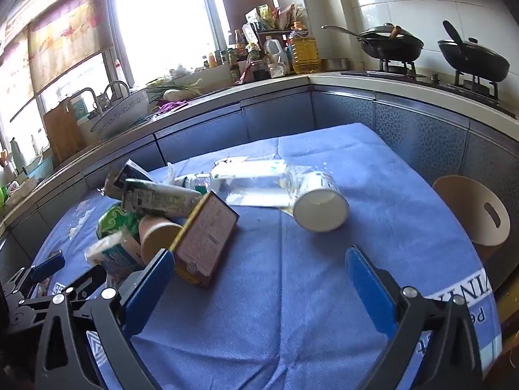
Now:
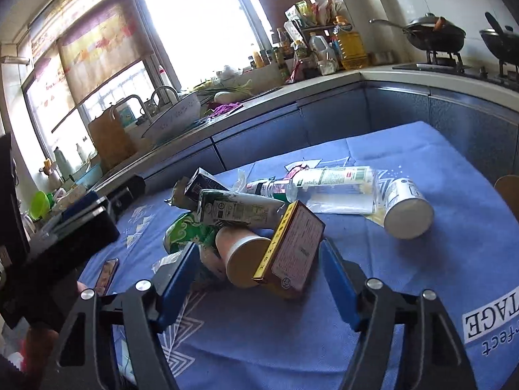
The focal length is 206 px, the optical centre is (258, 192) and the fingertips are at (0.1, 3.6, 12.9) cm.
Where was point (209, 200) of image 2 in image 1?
[130, 187]
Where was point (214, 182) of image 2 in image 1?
[140, 173]
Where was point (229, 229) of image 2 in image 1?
[149, 217]
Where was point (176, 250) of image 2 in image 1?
[104, 237]
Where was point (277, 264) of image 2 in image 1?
[184, 249]
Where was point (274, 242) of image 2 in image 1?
[184, 229]
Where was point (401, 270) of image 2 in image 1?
[313, 262]
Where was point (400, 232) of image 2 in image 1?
[312, 223]
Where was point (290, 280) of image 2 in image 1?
[197, 265]
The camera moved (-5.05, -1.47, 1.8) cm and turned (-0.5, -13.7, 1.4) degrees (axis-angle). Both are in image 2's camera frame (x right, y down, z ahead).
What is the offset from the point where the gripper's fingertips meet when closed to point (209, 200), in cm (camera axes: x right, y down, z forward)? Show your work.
Match in image 1: (130, 187)
Lens distortion: too large to triangulate
Depth ~ 26.4 cm
Right of the camera = (x - centre x) * depth / focal length = (209 - 258) * 26.4 / 206 = -6.3 cm
Down from the camera = (y - centre y) * depth / focal length = (200 - 192) * 26.4 / 206 = 1.0 cm
Offset = (right, down, depth) - fingertips = (-6.3, 1.0, 26.4) - (0.1, 3.6, 12.9) = (-6.4, -2.6, 13.5) cm
Between the fingers? no
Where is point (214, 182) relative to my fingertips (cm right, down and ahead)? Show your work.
Match in image 1: (140, 173)
Lens distortion: too large to triangulate
Depth ~ 31.7 cm
Right of the camera = (x - centre x) * depth / focal length = (214 - 258) * 31.7 / 206 = -6.8 cm
Down from the camera = (y - centre y) * depth / focal length = (182 - 192) * 31.7 / 206 = -1.5 cm
Offset = (right, down, depth) - fingertips = (-6.8, -1.5, 31.7) - (0.1, 3.6, 12.9) = (-6.9, -5.1, 18.8) cm
Between the fingers? no
